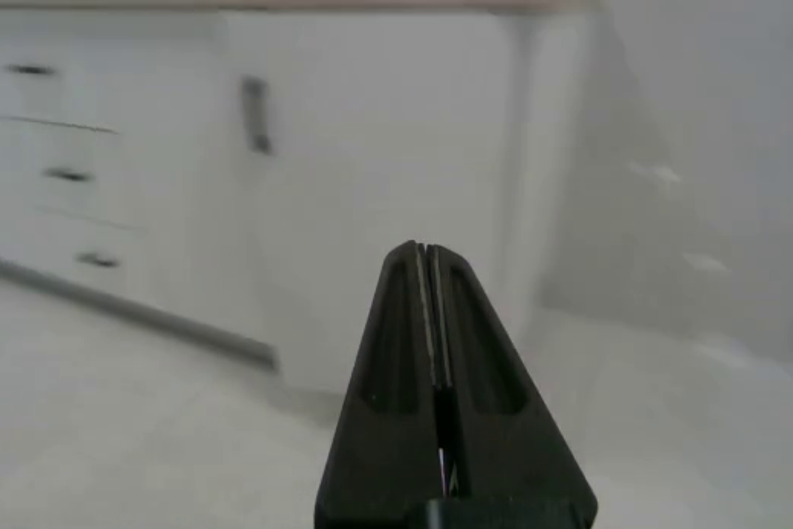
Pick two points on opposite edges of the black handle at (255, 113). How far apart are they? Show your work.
True size ≈ 11.8 cm
Edges: (252, 77), (260, 152)
Size in the image = sqrt((260 - 252)^2 + (152 - 77)^2) = 75 px
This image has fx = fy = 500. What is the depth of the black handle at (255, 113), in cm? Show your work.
Distance = focal length * true size / size in the image = 500 * 11.8 / 75 = 78.7 cm
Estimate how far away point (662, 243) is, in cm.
120.8
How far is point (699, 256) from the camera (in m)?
1.186
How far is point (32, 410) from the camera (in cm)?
107.9
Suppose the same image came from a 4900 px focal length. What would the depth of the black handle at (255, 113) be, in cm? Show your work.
Distance = focal length * true size / size in the image = 4900 * 11.8 / 75 = 770.9 cm
